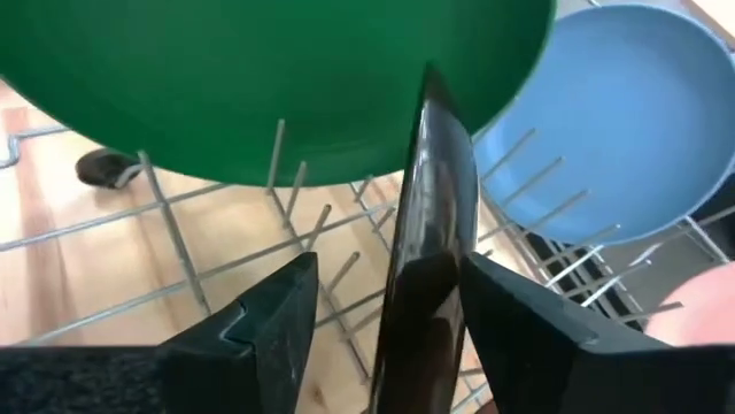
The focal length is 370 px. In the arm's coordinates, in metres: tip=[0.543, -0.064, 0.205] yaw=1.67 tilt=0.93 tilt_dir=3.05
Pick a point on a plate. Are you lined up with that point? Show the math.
Plate: at (426, 248)
Where the gripper would land if lowered vertically: (401, 268)
Gap right in the image ≈ 0.002 m
Gap up in the image ≈ -0.001 m
Image right, in the arm's axes = (cos(yaw), sin(yaw)) = (cos(1.67), sin(1.67)) = (-0.099, 0.995)
Image up, in the arm's axes = (-sin(yaw), cos(yaw)) = (-0.995, -0.099)
Move = gap right × image right + gap up × image up = 0.002 × (-0.099, 0.995) + (-0.001) × (-0.995, -0.099) = (0.001, 0.002) m
Goal = tip + move = (0.543, -0.064) + (0.001, 0.002) = (0.544, -0.062) m
Distance to move = √(0.001² + 0.002²) = 0.002 m
Lined up (within 0.02 m)? 0.002 < 0.02, so yes
